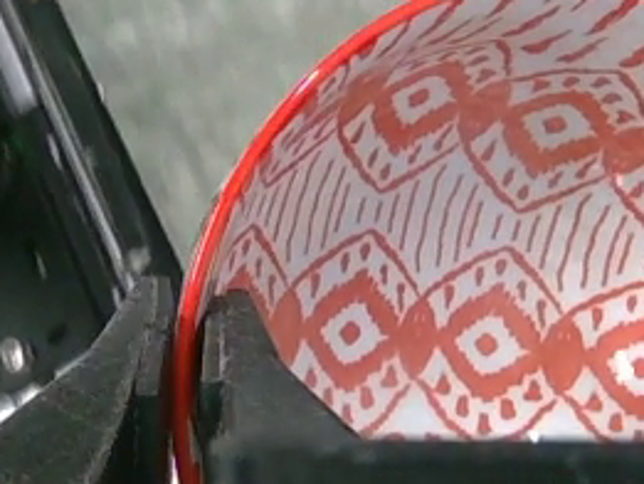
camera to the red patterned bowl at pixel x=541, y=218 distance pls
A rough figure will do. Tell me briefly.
Close to 0.19 metres.
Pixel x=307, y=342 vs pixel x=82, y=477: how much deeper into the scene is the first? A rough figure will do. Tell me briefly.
0.10 metres behind.
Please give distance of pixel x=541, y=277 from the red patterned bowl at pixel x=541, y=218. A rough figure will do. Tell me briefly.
Approximately 0.01 metres.
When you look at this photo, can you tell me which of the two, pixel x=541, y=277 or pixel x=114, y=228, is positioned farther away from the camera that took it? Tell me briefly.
Pixel x=114, y=228 lies farther out.
